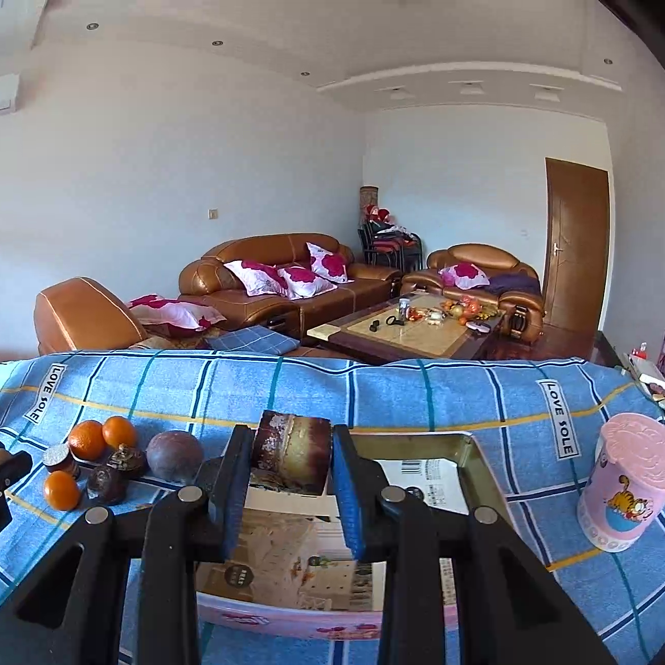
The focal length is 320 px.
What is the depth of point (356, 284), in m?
2.912
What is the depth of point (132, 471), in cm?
24.9
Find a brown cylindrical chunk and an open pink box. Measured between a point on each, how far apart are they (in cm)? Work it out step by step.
Brown cylindrical chunk: pixel (292, 453), depth ~ 11.0 cm
Open pink box: pixel (310, 622), depth ~ 11.1 cm
Gap in the image plane ~ 9.5 cm
Depth gap = 11.1 - 11.0 = 0.1 cm
Distance = sqrt(gap in the image plane**2 + depth gap**2) = sqrt(9.5**2 + 0.1**2) = 9.5 cm
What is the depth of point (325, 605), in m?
0.147
